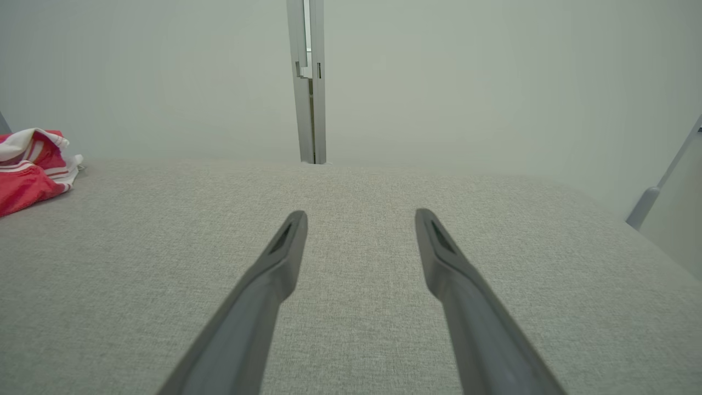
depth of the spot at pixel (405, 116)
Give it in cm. Roughly 69.6 centimetres
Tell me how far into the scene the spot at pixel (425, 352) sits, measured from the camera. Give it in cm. Roughly 19.3 centimetres
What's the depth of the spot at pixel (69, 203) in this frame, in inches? Roughly 13.0 inches
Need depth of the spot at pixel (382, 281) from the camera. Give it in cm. Roughly 24.1 centimetres
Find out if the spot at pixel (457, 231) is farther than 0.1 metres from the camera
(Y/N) Y
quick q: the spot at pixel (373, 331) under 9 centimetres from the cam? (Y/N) N
